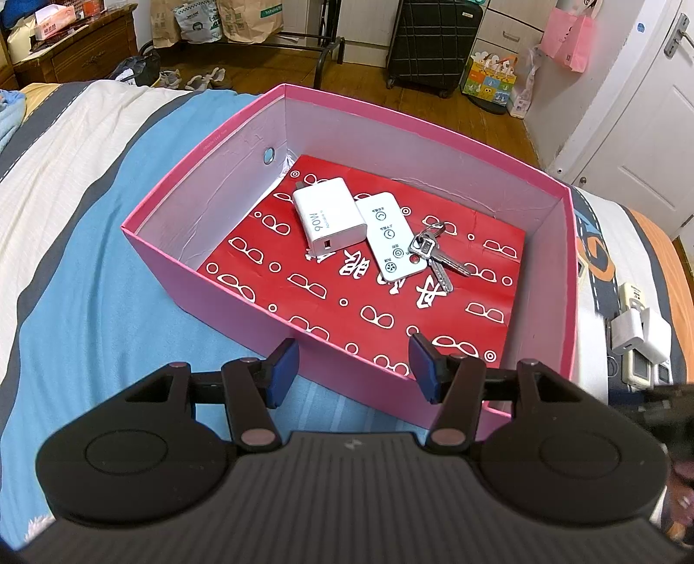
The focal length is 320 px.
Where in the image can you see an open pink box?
(208, 278)

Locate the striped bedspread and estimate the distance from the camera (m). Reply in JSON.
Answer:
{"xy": [87, 217], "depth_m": 0.285}

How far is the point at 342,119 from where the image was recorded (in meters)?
0.276

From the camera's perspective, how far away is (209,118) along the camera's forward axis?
0.402m

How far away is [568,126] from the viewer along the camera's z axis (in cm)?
102.2

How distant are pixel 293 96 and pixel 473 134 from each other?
1.208 meters

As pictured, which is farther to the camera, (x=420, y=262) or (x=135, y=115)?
(x=135, y=115)

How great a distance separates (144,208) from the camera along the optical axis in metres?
0.181

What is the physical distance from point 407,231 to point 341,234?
5.8 centimetres

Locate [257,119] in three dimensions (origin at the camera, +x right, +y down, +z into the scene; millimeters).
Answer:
(-84, -133, 262)

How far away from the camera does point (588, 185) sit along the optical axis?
112.8cm

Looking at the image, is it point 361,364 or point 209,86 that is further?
point 209,86

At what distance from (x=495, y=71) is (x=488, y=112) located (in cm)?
22.3

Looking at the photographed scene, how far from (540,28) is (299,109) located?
5.358 ft

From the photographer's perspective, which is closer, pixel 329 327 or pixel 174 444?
pixel 174 444

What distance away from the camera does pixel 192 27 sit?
1001 millimetres

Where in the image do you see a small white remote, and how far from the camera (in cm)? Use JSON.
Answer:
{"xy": [393, 239], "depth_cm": 27.4}

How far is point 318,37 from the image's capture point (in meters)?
1.240

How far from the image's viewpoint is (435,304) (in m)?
0.255

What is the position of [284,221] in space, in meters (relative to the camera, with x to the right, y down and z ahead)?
(-0.058, -0.040, 0.279)
